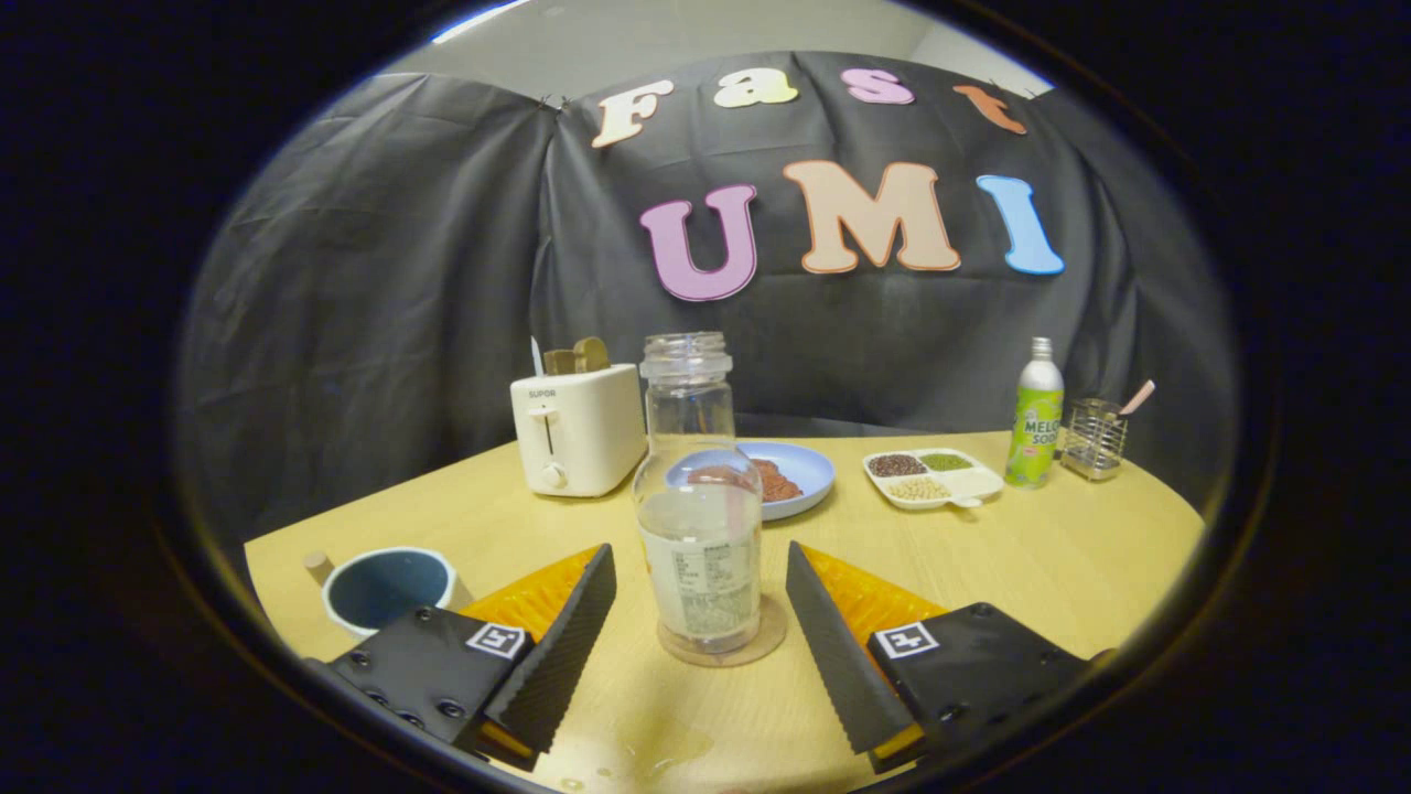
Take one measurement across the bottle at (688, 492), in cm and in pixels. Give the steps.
Actual span ≈ 5.3 cm
Edge pixels: (633, 492), (762, 492)
Apparent span = 762 − 633 = 129 px
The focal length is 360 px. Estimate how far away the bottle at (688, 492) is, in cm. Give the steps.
Depth = focal length × actual span / apparent span = 360 × 5.3 / 129 = 14.8 cm
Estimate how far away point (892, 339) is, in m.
0.646
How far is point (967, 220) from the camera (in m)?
0.513
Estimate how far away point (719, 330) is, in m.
0.799
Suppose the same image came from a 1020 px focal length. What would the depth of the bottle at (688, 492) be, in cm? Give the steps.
Depth = focal length × actual span / apparent span = 1020 × 5.3 / 129 = 41.9 cm
